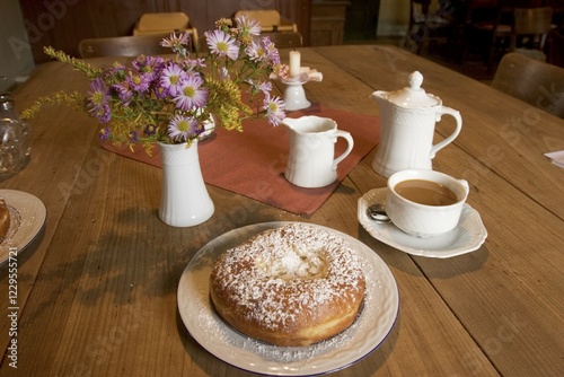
(1) What's the distance to the white teapot from the camera position? In cm, please.
Solution: approximately 89.4cm
(2) Please compare the white ceramic vase and the orange table runner and say which is nearer to the camera.
Solution: the white ceramic vase
(3) How far does the camera sit from the round pastry seen at column 289, row 286? In cm, please.
Solution: approximately 62.3cm
(4) Which of these two is further from the camera: point column 503, row 204, the flower bouquet?
Solution: point column 503, row 204
(5) does the camera sit more than 40cm from the white saucer seen at column 424, row 246
Yes or no?
Solution: yes
(6) Checking: how far is point column 284, row 269 from my camera right now? In cm, please.
Solution: approximately 65.9cm
